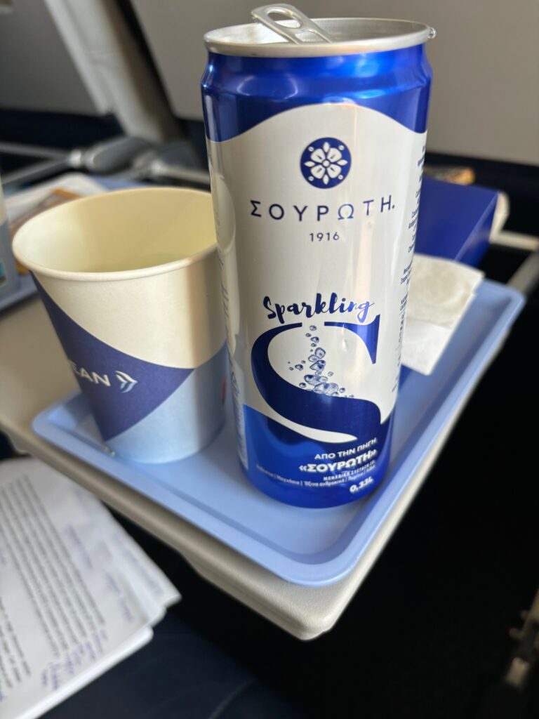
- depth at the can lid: 8.3in.
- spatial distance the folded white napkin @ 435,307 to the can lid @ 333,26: 5.1in.
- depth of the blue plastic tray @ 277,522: 10.0in.
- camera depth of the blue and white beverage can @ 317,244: 7.8in.
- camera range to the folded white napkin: 12.2in.
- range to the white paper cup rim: 8.8in.
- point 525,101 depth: 16.4in.
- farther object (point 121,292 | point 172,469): Point 172,469.
